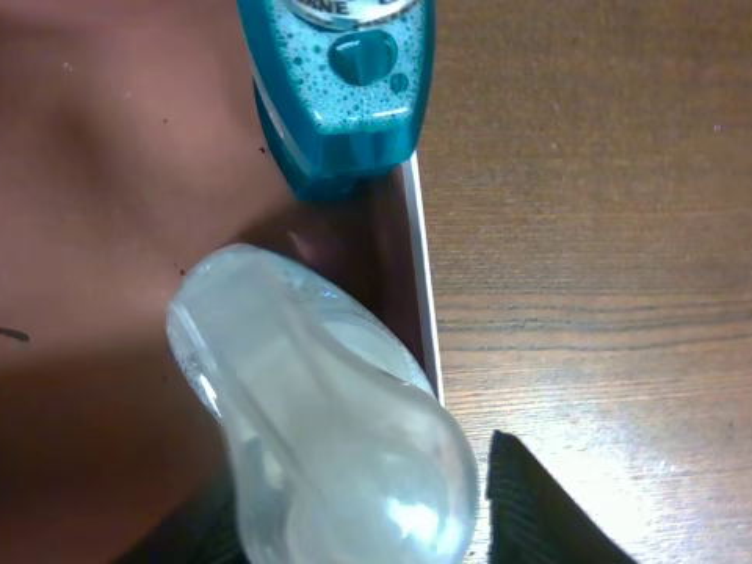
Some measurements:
Prompt: If I wanted my jaws lined up with the blue Listerine bottle near 342,52, how far would I slide sideways (inches)?
Response: left: 0.1 in

Prompt: For this image, determine the depth of the blue Listerine bottle near 342,52. Answer in inches.
Response: 3.7 in

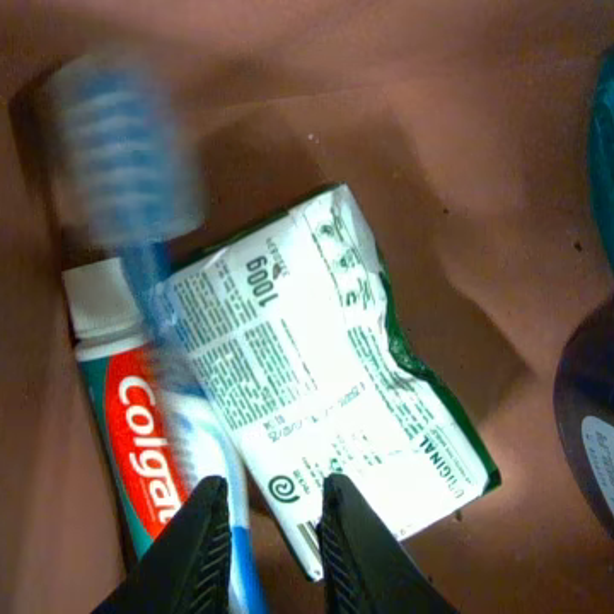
Prompt: If I wanted my jaws lined up with the toothbrush near 118,147, how far would I slide sideways (inches)?
Response: left: 1.4 in

Prompt: For this image, determine the depth of the toothbrush near 118,147. Answer in inches.
Response: 4.7 in

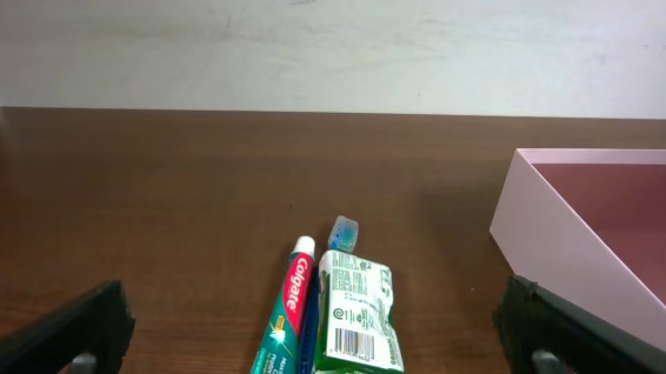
Prompt: If I wanted my jaws lined up with the box near 626,244, how far would I slide sideways (inches)?
Response: right: 11.5 in

Prompt: For this image, determine the depth of the box near 626,244. Answer in inches.
Response: 14.1 in

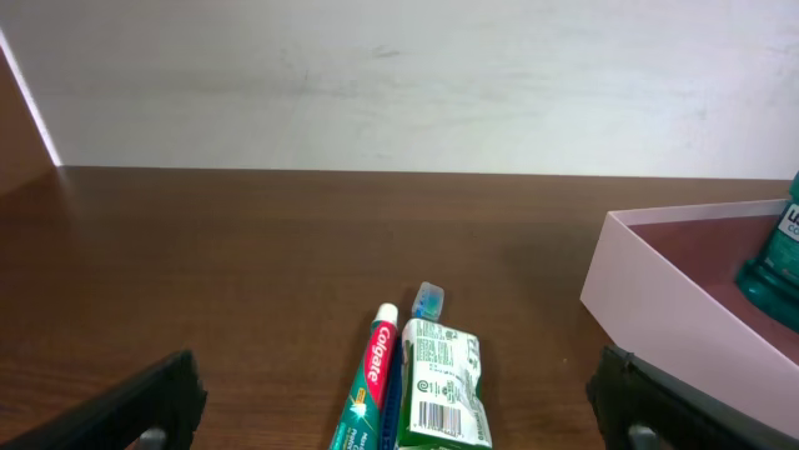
Prompt: If I wanted my jaws lined up with the blue Listerine bottle near 767,280, how far would I slide sideways (inches)?
Response: right: 12.7 in

Prompt: For this image, determine the depth of the box near 669,306. Answer in inches.
Response: 10.1 in

